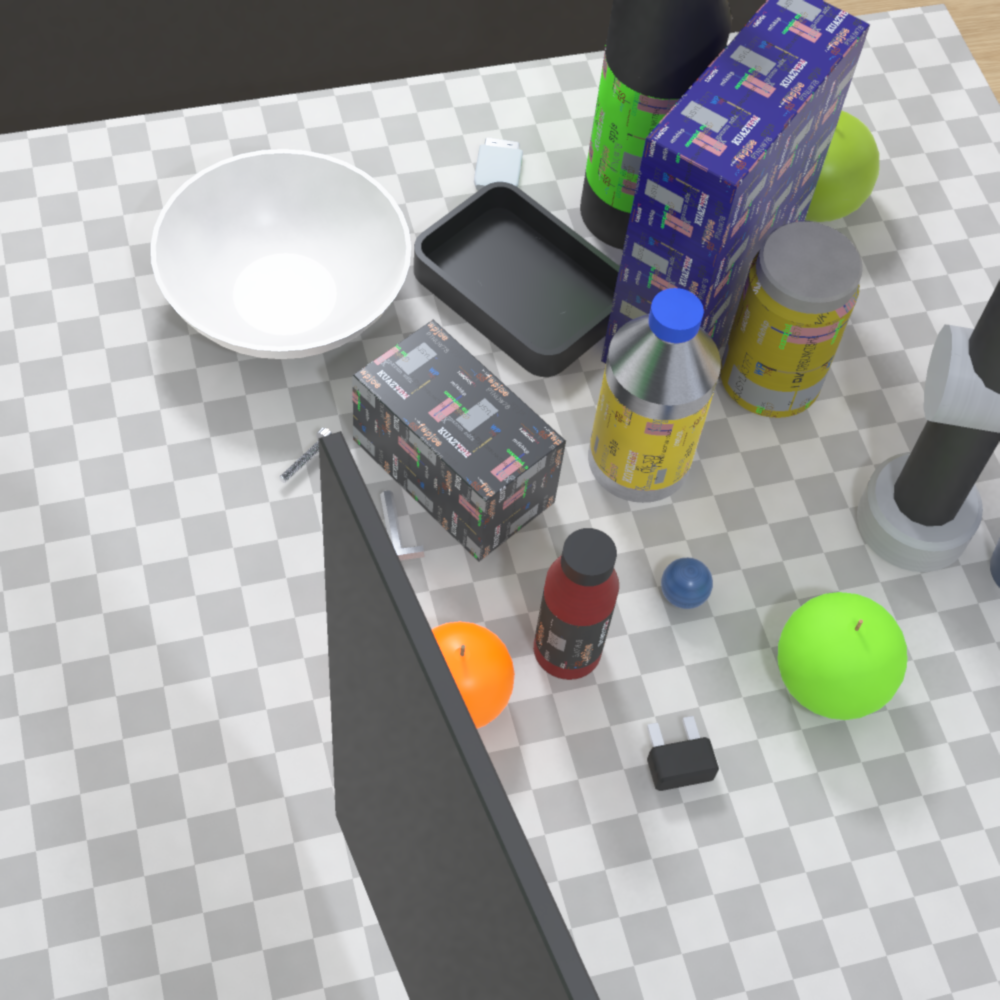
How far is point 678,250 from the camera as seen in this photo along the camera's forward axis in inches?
39.74

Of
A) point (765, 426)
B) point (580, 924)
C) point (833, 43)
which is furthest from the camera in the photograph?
point (765, 426)

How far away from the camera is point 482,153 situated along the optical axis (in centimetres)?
122.2

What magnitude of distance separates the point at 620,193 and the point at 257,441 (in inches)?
11.80

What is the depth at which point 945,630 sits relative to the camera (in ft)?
3.448

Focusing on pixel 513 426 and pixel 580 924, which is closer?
pixel 580 924

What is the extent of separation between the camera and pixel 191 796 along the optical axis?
0.962 meters

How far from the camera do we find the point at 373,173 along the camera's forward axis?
121.4cm

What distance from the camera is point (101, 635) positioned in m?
1.010

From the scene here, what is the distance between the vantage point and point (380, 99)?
1252 millimetres

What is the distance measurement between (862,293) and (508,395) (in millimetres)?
307

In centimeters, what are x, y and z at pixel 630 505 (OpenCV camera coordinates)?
(8.4, 0.4, 108.3)

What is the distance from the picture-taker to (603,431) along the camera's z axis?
1.047 m

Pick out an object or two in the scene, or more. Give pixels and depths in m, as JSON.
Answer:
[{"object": "bowl", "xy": [281, 253], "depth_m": 1.165}, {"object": "bolt", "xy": [304, 457], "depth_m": 1.074}]

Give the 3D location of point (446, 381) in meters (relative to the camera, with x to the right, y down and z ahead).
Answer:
(-0.033, -0.073, 1.033)

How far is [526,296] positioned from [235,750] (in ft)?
1.251

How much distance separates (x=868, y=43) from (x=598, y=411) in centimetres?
46.4
